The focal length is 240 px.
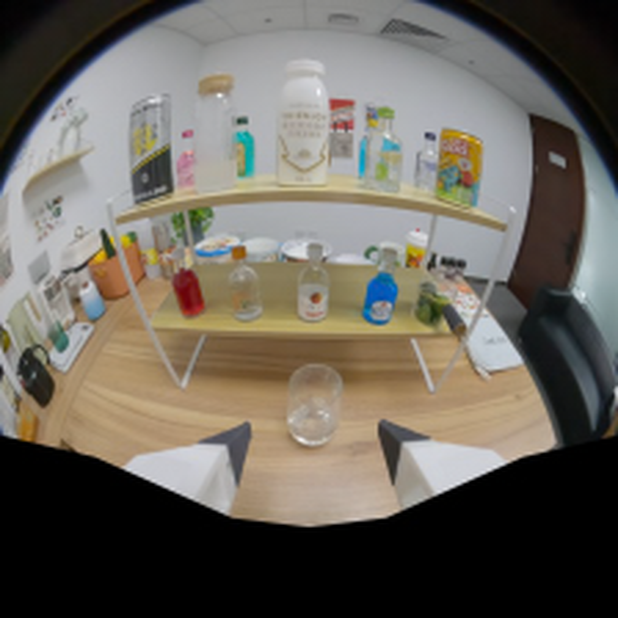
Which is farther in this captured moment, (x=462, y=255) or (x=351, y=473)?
(x=462, y=255)

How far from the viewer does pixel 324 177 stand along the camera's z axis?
21.2cm

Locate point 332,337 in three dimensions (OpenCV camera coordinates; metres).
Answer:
(0.030, 0.035, 0.305)

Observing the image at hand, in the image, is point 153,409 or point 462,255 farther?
point 462,255

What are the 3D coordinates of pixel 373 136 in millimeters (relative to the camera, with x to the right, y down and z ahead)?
(64, -174, 187)

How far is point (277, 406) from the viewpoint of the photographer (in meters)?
0.383

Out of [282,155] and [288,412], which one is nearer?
[282,155]

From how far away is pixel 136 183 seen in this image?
0.187m

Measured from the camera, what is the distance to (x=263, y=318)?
320 millimetres

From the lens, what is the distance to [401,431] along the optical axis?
10.3 centimetres

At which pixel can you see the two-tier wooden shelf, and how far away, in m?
(310, 321), 0.315 m

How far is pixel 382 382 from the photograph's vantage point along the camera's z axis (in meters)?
0.425

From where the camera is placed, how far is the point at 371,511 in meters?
0.235

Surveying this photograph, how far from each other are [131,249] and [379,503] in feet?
3.017

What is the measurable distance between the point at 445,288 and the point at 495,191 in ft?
8.236

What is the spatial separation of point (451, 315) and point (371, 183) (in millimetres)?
183

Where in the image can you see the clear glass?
(315, 404)

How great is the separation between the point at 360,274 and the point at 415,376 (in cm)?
22.9

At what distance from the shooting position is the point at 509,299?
2060 mm
